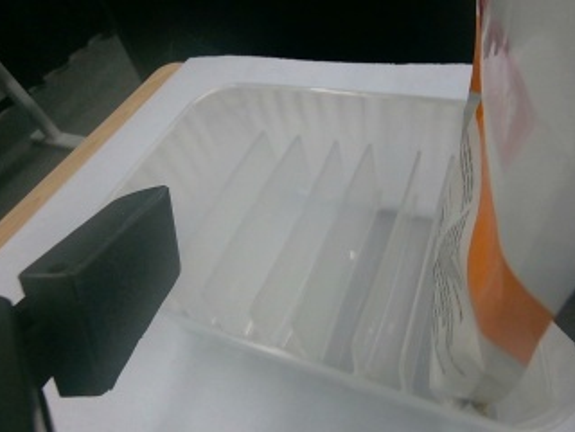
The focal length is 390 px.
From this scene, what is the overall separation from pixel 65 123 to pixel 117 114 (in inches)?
63.49

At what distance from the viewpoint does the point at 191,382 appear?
240 millimetres

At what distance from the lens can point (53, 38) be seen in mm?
2208

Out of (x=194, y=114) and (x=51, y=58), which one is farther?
(x=51, y=58)

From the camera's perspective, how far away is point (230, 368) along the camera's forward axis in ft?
0.786

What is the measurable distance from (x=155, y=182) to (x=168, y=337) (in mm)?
102

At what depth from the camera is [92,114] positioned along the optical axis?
6.036ft

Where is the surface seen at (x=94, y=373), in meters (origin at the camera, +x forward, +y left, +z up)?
(0.070, 0.033, -0.027)

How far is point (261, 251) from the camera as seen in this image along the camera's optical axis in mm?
269

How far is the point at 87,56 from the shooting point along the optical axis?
231.0 cm

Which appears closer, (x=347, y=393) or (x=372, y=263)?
(x=347, y=393)

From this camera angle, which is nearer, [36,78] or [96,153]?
[96,153]

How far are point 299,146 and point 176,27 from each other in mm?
1364

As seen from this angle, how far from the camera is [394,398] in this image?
20.0cm

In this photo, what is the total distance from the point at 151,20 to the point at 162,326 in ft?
4.482

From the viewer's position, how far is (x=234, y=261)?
26.0 cm

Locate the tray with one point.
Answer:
(297, 224)

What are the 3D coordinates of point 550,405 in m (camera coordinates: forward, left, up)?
(0.182, -0.131, -0.094)
